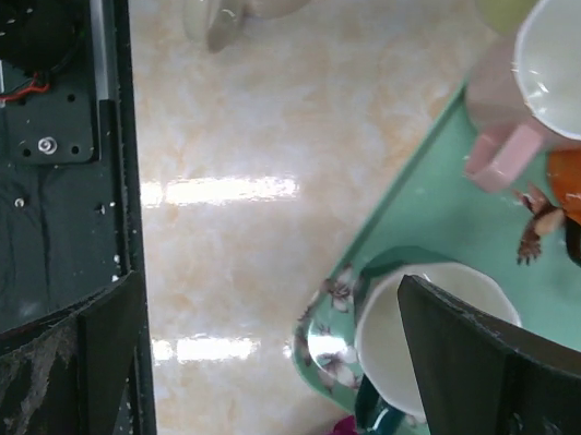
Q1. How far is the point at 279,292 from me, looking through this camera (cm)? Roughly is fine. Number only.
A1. 34

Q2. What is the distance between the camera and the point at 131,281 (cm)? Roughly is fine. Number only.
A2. 14

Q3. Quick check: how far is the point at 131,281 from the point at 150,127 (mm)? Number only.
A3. 229

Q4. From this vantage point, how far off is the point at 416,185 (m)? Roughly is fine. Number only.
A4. 0.32

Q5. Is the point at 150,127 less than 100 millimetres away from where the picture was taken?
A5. No.

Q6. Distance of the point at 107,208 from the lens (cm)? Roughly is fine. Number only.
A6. 34

